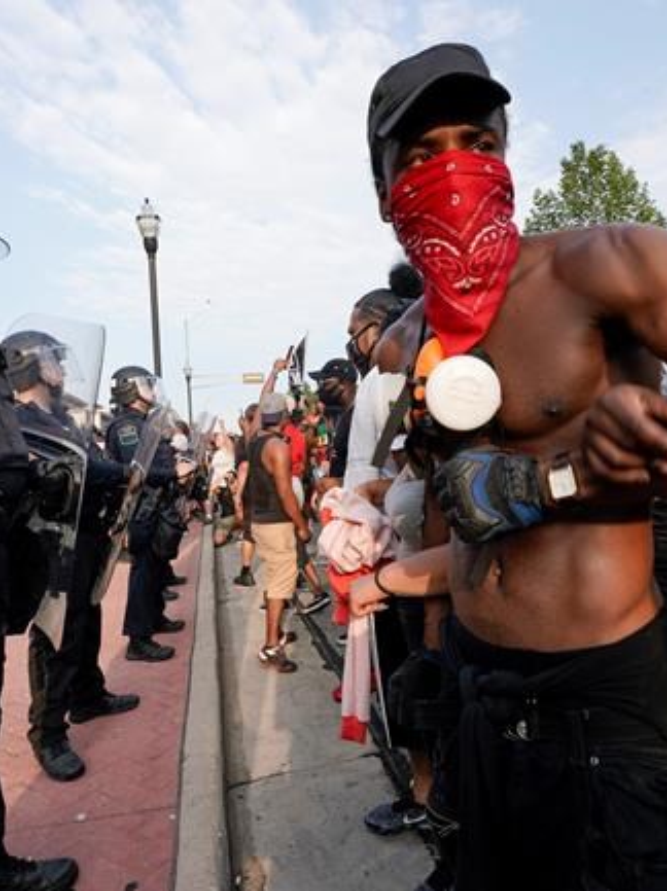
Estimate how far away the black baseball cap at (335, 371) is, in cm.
300.0
